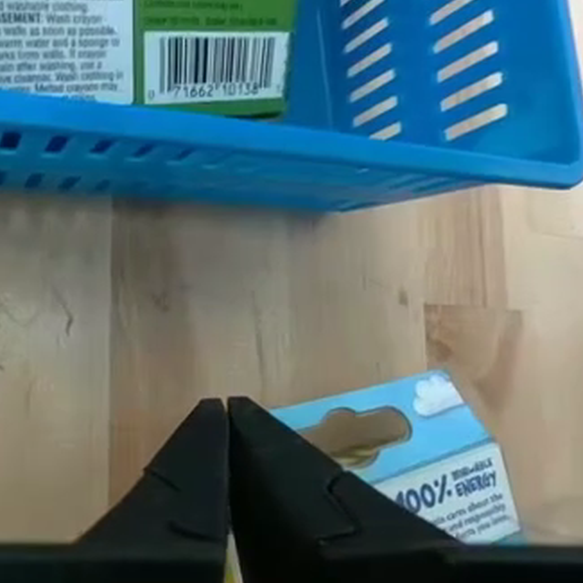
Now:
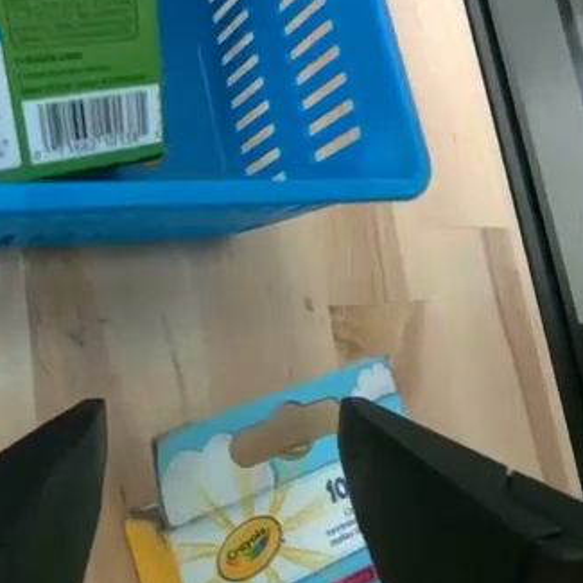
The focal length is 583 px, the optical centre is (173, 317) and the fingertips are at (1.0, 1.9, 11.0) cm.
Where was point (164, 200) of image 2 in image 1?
[292, 147]
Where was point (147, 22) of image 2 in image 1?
out of view
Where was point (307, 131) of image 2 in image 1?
[438, 106]
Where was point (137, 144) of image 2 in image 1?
[256, 97]
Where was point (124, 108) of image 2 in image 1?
[249, 54]
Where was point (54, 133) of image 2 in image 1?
[173, 72]
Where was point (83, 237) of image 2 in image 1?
[183, 192]
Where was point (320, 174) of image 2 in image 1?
[462, 148]
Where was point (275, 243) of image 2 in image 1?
[373, 228]
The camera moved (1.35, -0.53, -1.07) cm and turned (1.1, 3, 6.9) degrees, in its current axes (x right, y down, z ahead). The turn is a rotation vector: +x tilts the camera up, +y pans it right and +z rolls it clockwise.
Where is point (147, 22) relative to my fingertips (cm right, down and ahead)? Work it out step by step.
Same point in image 1: out of view, so can't triangulate
Depth by eye: about 12.2 cm
Right of the camera = (x - centre x) * depth / focal length = (147 - 173) * 12.2 / 583 = -0.5 cm
Down from the camera = (y - centre y) * depth / focal length = (22 - 317) * 12.2 / 583 = -6.2 cm
From the fingertips = (right, down, depth) - fingertips = (-0.5, -6.2, 12.2) - (1.0, 1.9, 11.0) = (-1.5, -8.1, 1.2) cm
Between the fingers? no
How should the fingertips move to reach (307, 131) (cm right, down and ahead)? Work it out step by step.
Same point in image 1: (438, 106)
Lens distortion: small
Without the rotation = (438, 106) rotated by (-1.1, -3, -6.9) degrees = (375, 95)
Parallax in x = 375 - 307 = 68 px
Pixels from centre = 375 - 173 = 202 px
Depth = (focal length * move right - pixels from centre * move ahead) / parallax = (583 * 1.35 - 202 * (-1.07)) / 68 = (787.05 - (-216.14)) / 68 = 1003.19 / 68 = 14.8 cm
Right of the camera = (x - centre x) * depth / focal length = (307 - 173) * 14.8 / 583 = 3.4 cm
Down from the camera = (y - centre y) * depth / focal length = (131 - 317) * 14.8 / 583 = -4.7 cm
From the fingertips = (right, down, depth) - fingertips = (3.4, -4.7, 14.8) - (1.0, 1.9, 11.0) = (2.4, -6.6, 3.8) cm
Between the fingers? no
